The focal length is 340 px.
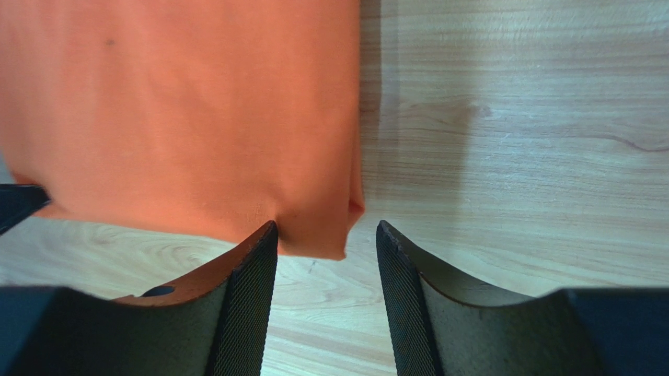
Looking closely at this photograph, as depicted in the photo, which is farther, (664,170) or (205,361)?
(664,170)

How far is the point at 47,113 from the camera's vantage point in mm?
195

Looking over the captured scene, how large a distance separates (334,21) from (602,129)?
109 mm

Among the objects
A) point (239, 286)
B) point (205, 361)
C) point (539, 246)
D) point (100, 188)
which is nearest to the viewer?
point (205, 361)

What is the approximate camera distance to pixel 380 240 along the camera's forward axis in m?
0.134

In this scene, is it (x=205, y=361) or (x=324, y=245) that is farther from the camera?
(x=324, y=245)

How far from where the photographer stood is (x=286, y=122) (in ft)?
0.496

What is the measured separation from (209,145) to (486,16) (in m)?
0.133

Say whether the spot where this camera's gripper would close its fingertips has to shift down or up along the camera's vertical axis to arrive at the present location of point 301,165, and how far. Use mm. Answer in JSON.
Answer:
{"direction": "up", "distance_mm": 27}

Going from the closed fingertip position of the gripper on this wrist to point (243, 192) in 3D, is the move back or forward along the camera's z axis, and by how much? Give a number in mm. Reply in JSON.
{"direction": "forward", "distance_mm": 19}

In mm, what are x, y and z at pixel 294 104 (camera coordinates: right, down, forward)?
(-16, -36, 148)

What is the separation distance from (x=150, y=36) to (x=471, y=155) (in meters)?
0.158

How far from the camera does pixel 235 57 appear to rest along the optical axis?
15.1 cm

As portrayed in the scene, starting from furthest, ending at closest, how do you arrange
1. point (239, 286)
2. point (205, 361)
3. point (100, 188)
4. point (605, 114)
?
point (100, 188) → point (605, 114) → point (239, 286) → point (205, 361)

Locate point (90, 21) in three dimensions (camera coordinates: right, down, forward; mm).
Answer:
(-122, -84, 169)

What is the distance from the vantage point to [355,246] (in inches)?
6.66

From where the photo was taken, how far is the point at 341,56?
13.7 centimetres

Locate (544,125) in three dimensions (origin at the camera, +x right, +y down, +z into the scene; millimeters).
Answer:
(82, -24, 128)

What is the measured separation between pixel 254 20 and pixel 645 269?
19.0 cm

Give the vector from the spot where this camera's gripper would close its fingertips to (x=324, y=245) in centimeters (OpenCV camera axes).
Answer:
(-0.2, 1.1, 1.2)

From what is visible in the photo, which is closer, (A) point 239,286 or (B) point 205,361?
(B) point 205,361

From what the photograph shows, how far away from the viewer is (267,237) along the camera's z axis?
0.401ft

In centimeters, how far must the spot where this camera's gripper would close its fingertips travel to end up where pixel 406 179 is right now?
4.0

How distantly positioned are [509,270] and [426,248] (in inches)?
1.46

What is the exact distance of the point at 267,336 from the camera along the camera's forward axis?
207 millimetres

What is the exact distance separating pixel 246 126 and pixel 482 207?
0.112 m

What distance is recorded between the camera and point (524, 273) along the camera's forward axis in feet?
0.486
